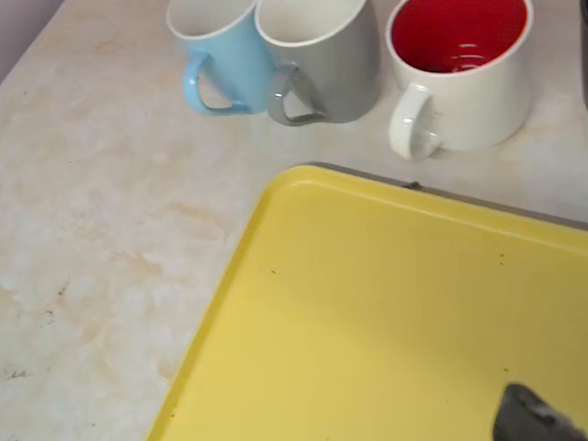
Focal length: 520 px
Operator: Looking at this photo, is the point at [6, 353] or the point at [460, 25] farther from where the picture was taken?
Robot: point at [6, 353]
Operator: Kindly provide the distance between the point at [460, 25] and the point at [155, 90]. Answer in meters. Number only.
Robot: 0.300
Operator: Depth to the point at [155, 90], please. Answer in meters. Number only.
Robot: 0.506
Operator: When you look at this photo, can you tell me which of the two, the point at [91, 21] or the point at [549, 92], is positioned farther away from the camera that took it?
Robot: point at [91, 21]
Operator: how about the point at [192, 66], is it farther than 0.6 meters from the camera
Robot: No
